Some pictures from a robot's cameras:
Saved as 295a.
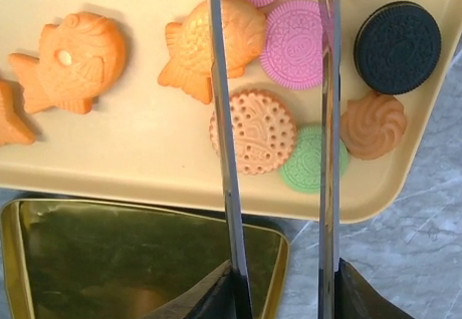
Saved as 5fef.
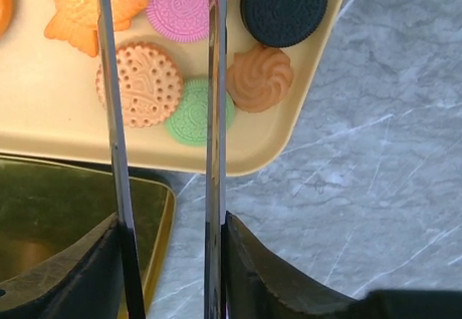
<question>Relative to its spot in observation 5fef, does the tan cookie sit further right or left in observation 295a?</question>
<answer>right</answer>
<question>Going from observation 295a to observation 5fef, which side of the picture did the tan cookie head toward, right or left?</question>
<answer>left</answer>
